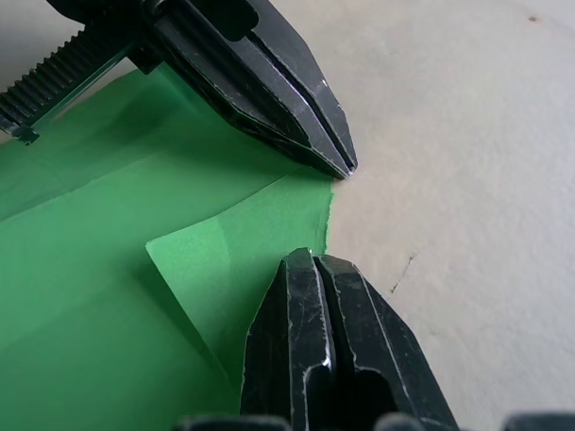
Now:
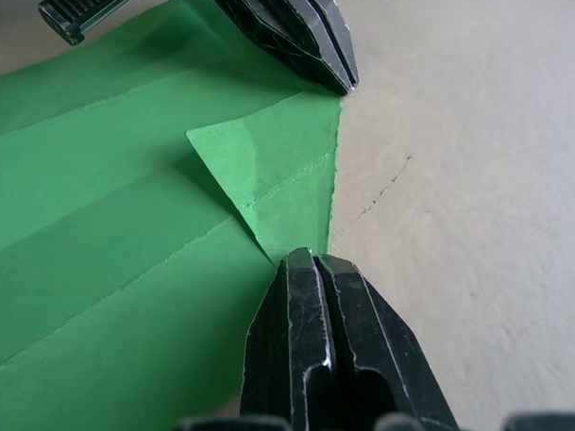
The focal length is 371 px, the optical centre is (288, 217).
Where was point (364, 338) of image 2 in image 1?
on the gripper
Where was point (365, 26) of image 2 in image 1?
[361, 87]
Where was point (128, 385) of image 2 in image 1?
out of view
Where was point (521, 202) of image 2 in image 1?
[548, 317]
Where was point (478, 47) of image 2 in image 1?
[491, 110]
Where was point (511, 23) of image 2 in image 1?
[529, 79]
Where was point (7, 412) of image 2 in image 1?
out of view
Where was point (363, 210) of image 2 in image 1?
hidden
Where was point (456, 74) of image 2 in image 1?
[466, 145]
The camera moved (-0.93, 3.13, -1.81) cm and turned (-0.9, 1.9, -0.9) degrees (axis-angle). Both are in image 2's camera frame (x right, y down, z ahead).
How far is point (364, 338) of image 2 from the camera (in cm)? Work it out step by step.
Match in image 1: it moves with the camera, so can't triangulate
Depth by eye ≈ 6.3 cm
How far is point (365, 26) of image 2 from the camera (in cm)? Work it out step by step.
Match in image 1: (361, 87)
Lens distortion: small
Corrected for the turn = (361, 87) rotated by (0.9, -1.9, 0.9) degrees = (351, 82)
Parallax in y = 82 - 26 = 56 px
Pixels from centre = 82 - 217 = -135 px
Depth = (focal length × move down - pixels from centre × move ahead) / parallax = (371 × 3.13 - (-135) × (-1.81)) / 56 = (1161.23 - 244.35) / 56 = 916.88 / 56 = 16.4 cm
